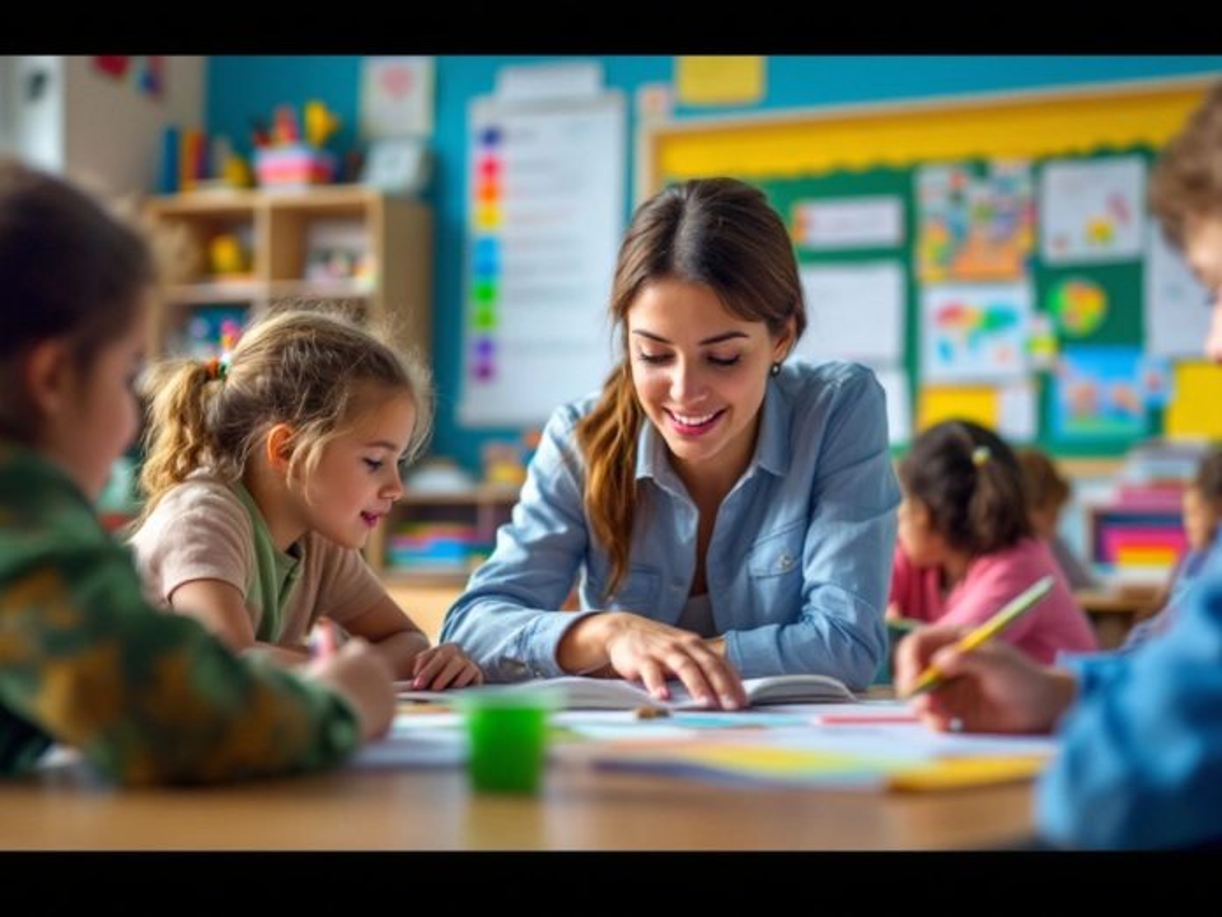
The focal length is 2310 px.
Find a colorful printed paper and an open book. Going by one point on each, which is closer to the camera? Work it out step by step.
Colorful printed paper: at (973, 222), depth ≈ 484.1 cm
Open book: at (638, 696), depth ≈ 221.9 cm
Comparison: 221.9 < 484.1
Closer to the camera: open book
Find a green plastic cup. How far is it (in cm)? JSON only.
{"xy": [508, 736], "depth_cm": 189.7}
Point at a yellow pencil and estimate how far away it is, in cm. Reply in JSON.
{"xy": [987, 631], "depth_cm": 200.0}
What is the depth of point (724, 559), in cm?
255.7
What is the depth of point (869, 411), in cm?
255.7
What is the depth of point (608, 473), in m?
2.549
